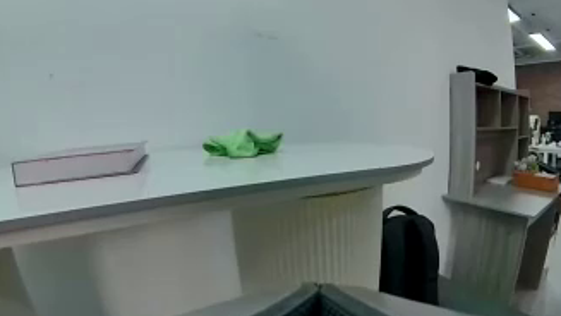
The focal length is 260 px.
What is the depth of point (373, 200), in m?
0.391
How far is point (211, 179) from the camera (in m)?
0.243
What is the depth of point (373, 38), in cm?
87.3
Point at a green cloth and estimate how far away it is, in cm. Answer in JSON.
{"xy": [246, 143], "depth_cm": 39.5}
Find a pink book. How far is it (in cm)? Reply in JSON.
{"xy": [78, 164], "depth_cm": 24.4}
